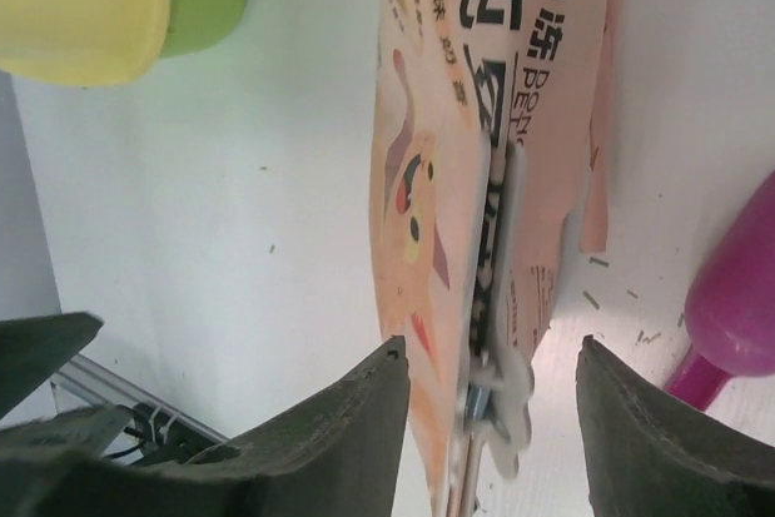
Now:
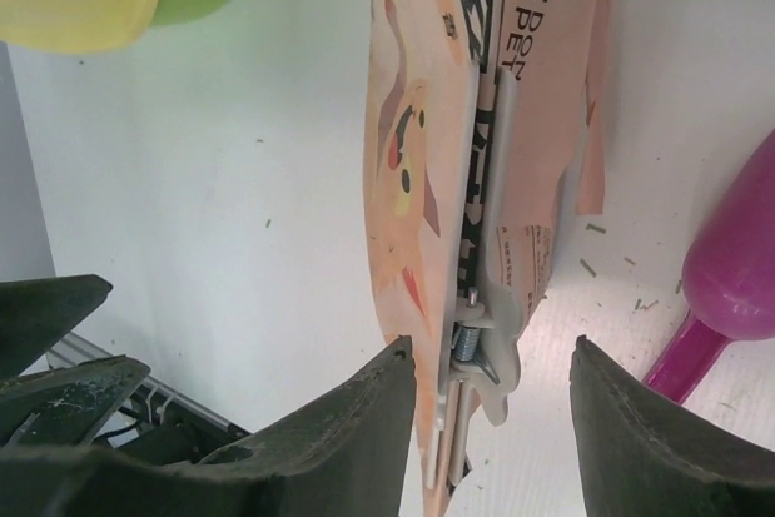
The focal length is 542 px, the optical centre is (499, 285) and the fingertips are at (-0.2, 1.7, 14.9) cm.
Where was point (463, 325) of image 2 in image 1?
[475, 385]
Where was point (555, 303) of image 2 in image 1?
[558, 333]
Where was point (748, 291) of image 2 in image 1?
[749, 330]
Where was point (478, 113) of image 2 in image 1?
[490, 184]
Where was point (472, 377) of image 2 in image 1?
[483, 432]
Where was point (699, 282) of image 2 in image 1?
[701, 321]
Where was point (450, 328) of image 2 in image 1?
[463, 385]
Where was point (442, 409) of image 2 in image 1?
[455, 465]
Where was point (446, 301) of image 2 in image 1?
[457, 353]
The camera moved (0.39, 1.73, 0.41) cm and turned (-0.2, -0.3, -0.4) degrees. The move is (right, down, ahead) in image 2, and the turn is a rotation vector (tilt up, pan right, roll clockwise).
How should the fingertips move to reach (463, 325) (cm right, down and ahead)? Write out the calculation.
In image 1: (475, 385)
Lens distortion: small
With the camera's turn undone = (475, 385) rotated by (0.2, 0.3, 0.4) degrees = (477, 383)
Parallax in y = 383 - 325 = 58 px
Pixels from centre = 383 - 285 = 98 px
Depth = (focal length × move down - pixels from centre × move ahead) / parallax = (542 × 1.73 - 98 × 0.41) / 58 = (937.66 - 40.18) / 58 = 897.48 / 58 = 15.5 cm
Right of the camera = (x - centre x) × depth / focal length = (463 - 499) × 15.5 / 542 = -1.0 cm
Down from the camera = (y - centre y) × depth / focal length = (325 - 285) × 15.5 / 542 = 1.1 cm
Offset = (right, down, depth) - fingertips = (-1.0, 1.1, 15.5) - (-0.2, 1.7, 14.9) = (-0.8, -0.6, 0.6) cm
Between the fingers? maybe
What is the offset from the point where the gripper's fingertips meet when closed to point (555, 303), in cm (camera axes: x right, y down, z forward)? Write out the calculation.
In image 1: (558, 333)
Lens distortion: small
With the camera's turn undone = (558, 333) rotated by (0.2, 0.3, 0.4) degrees = (561, 332)
Parallax in y = 332 - 303 = 29 px
Pixels from centre = 332 - 285 = 47 px
Depth = (focal length × move down - pixels from centre × move ahead) / parallax = (542 × 1.73 - 47 × 0.41) / 29 = (937.66 - 19.27) / 29 = 918.39 / 29 = 31.7 cm
Right of the camera = (x - centre x) × depth / focal length = (555 - 499) × 31.7 / 542 = 3.3 cm
Down from the camera = (y - centre y) × depth / focal length = (303 - 285) × 31.7 / 542 = 1.1 cm
Offset = (right, down, depth) - fingertips = (3.3, 1.1, 31.7) - (-0.2, 1.7, 14.9) = (3.5, -0.6, 16.8) cm
Between the fingers? no
